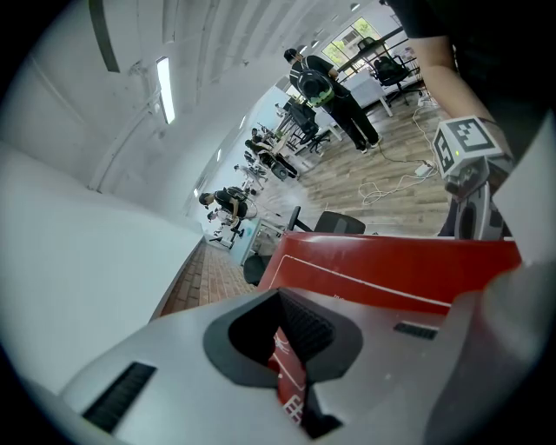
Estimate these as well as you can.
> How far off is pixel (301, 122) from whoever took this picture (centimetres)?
253.3 cm
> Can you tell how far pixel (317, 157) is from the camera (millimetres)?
2796 mm
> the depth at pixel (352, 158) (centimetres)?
195.0 cm
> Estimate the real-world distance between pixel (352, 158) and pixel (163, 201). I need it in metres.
4.047 m
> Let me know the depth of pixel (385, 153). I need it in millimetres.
1455 mm
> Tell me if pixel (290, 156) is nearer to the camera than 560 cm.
yes
